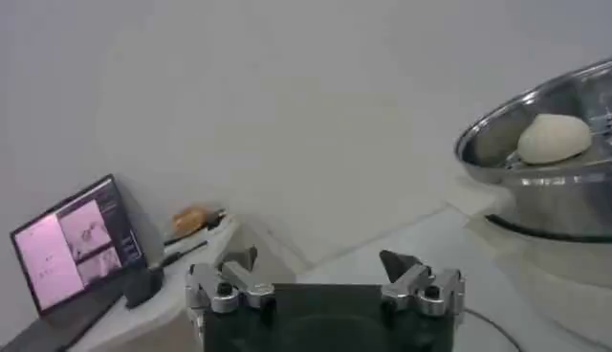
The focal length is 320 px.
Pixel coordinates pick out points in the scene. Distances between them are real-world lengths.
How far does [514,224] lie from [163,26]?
72.9 cm

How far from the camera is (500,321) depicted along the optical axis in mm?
409

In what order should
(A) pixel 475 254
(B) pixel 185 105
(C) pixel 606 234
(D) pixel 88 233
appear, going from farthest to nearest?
(D) pixel 88 233 > (B) pixel 185 105 > (A) pixel 475 254 > (C) pixel 606 234

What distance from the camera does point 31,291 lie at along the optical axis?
0.833m

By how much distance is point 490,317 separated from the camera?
0.422m

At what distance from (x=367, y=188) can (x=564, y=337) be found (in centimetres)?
43.1

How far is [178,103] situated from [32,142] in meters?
0.401

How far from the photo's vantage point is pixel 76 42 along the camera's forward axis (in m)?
0.702

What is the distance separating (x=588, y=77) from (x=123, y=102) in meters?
0.852

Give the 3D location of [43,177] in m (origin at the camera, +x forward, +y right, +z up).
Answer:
(0.804, -0.669, -0.003)

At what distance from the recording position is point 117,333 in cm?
47.4

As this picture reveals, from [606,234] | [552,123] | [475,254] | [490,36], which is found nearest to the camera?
[606,234]

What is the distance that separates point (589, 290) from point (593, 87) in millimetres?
270

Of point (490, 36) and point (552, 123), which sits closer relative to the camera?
point (552, 123)

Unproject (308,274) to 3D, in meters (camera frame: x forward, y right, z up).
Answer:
(0.788, 0.011, -0.244)

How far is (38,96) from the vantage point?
2.443 feet

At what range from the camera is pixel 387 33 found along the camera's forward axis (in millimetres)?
629

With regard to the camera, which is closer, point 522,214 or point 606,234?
point 606,234

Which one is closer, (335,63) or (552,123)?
(552,123)

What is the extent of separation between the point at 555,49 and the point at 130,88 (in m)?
0.888

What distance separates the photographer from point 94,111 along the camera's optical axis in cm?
74.1

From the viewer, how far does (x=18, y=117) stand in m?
0.764

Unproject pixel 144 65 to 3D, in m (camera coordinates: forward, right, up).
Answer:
(0.700, -0.355, 0.248)
